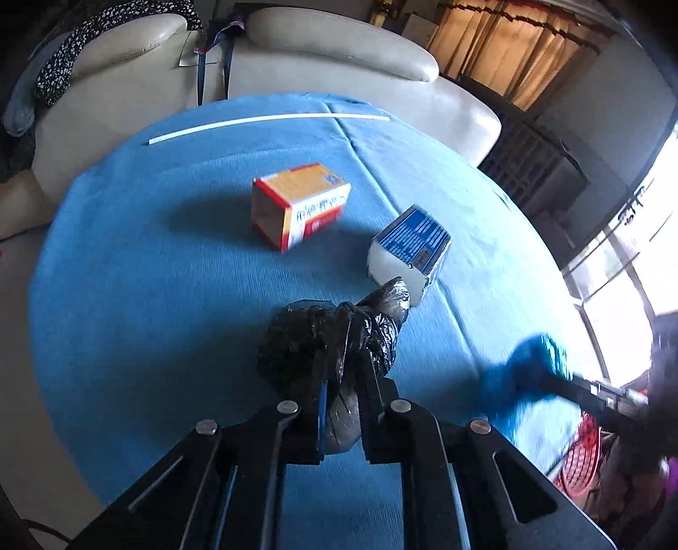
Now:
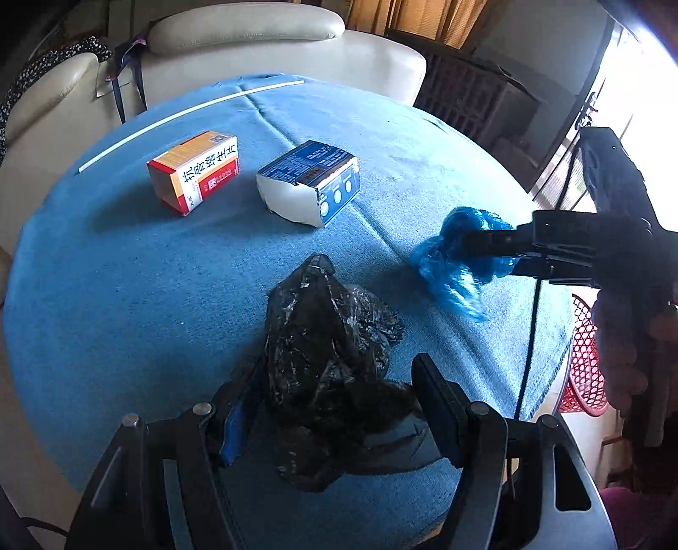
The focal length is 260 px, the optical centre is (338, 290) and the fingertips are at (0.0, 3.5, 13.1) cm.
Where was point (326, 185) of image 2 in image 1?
[432, 272]
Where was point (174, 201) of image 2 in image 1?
[275, 234]
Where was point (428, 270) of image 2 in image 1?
[499, 381]
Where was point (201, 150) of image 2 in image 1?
[316, 190]
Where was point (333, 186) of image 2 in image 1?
[435, 272]
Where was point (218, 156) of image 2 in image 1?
[331, 201]
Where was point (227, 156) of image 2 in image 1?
[337, 203]
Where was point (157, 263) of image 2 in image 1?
[248, 300]
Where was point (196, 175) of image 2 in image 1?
[306, 216]
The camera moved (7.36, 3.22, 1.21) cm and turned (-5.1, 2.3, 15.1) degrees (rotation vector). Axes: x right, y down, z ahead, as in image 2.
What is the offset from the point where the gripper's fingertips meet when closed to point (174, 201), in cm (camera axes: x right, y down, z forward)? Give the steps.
Match in image 1: (275, 234)
Lens distortion: too large to triangulate
Depth ≈ 19.1 cm
Right of the camera ≈ -14.8 cm
Down from the camera ≈ -8.0 cm
From the fingertips = (right, down, depth) - fingertips = (-14.8, -8.0, 19.1) - (0.0, 3.5, 13.1) = (-14.8, -11.5, 6.0) cm
If I closed now, would that point be between the fingertips? no
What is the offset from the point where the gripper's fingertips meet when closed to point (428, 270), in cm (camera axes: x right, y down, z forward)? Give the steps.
Match in image 1: (499, 381)
Lens distortion: too large to triangulate
Depth ≈ 18.5 cm
Right of the camera ≈ 6.7 cm
Down from the camera ≈ -1.5 cm
From the fingertips = (right, down, depth) - fingertips = (6.7, -1.5, 18.5) - (0.0, 3.5, 13.1) = (6.7, -5.0, 5.4) cm
If I closed now, would that point be between the fingertips? no
